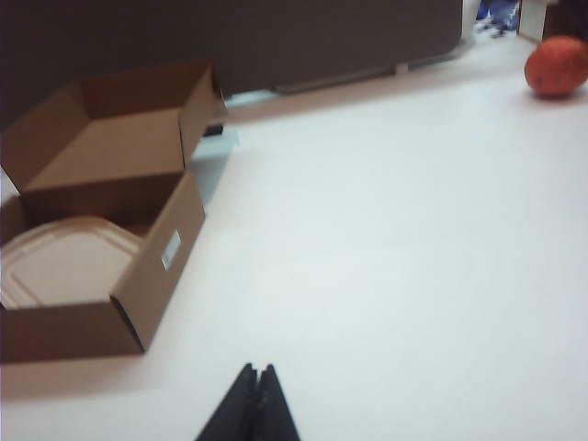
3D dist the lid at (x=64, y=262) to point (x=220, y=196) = 7.0in
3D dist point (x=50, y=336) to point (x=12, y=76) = 24.2in
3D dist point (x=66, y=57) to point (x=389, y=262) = 25.9in
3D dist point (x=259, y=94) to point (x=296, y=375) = 25.1in
